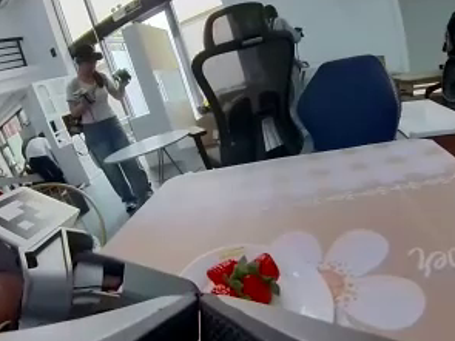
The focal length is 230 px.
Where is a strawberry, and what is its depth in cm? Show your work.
Position in the image: (242, 275)
Opposite edges: (207, 278), (278, 278)
Span in the image = 278 - 207 = 71 px
Actual span: about 6.4 cm
Distance from the camera = focal length * actual span / span in the image = 230 * 6.4 / 71 = 20.7 cm
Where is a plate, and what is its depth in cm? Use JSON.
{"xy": [310, 286], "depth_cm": 21.4}
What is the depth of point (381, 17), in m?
2.369
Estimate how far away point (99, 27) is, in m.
4.017
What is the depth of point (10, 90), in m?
4.026
